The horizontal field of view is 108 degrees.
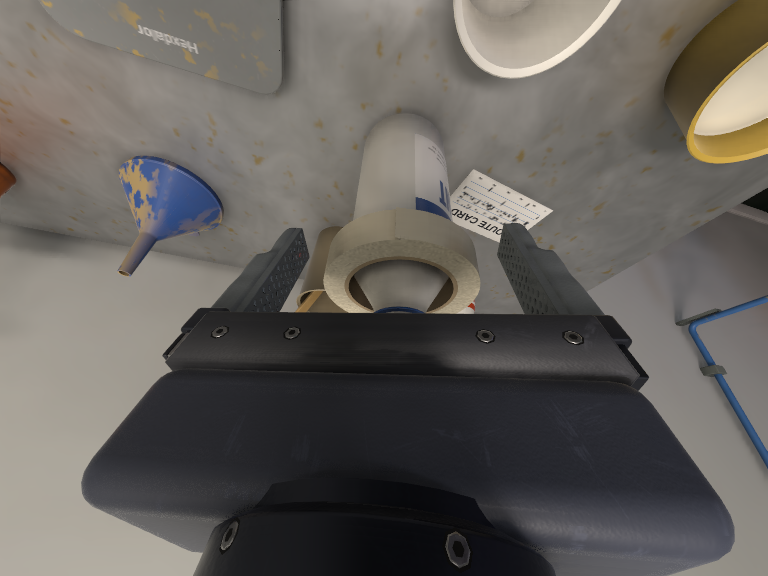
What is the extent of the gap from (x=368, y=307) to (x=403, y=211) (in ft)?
0.299

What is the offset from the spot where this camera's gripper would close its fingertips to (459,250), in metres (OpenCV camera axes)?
(0.036, 0.004, 0.007)

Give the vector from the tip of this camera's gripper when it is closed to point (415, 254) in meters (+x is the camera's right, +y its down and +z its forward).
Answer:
(0.010, 0.007, 0.007)

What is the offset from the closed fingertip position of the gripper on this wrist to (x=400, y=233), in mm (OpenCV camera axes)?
(0, -4, -2)

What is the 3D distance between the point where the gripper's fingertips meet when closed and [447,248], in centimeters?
2.8

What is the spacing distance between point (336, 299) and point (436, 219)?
0.099 metres

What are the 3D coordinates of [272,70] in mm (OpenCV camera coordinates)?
(-91, -177, 228)

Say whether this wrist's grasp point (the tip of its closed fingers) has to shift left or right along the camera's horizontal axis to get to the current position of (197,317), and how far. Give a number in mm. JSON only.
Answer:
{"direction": "left", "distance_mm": 74}

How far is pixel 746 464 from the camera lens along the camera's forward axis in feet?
1.919

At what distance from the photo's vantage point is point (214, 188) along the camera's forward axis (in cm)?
35.4

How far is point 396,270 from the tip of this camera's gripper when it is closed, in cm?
2.6

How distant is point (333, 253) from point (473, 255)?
0.092m

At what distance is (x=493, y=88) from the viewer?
0.246 meters

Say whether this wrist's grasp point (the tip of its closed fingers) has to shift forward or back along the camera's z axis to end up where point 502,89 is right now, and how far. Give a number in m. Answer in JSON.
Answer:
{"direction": "forward", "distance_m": 0.085}

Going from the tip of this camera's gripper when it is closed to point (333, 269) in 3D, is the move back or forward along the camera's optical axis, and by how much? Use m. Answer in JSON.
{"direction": "forward", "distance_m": 0.025}

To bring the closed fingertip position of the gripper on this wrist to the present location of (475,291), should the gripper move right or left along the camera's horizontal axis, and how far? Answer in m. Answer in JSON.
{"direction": "right", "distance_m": 0.056}

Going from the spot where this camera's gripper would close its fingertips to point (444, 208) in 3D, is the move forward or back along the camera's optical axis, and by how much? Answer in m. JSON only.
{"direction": "forward", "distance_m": 0.049}

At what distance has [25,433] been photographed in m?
0.325

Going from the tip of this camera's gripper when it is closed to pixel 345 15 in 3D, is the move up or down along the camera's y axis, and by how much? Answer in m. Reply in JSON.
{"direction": "up", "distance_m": 0.179}

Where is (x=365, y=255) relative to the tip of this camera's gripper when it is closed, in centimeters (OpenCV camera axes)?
(-2.1, 0.7, 1.0)
